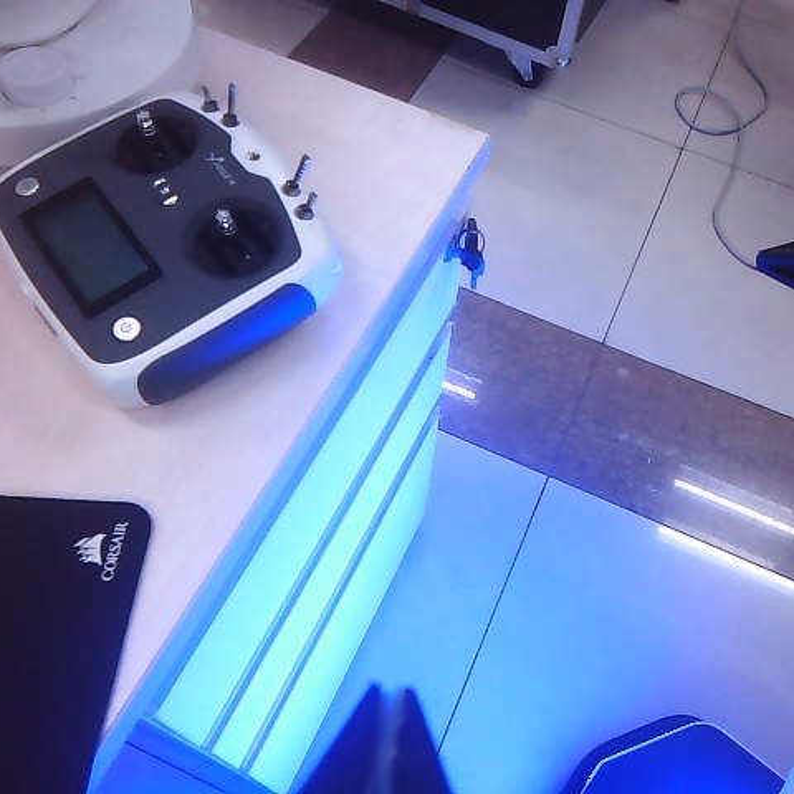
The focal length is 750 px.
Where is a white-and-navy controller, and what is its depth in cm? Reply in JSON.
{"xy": [161, 235], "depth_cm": 40.2}
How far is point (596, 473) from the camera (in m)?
1.29
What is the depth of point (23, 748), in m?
0.32
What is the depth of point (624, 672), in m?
1.12
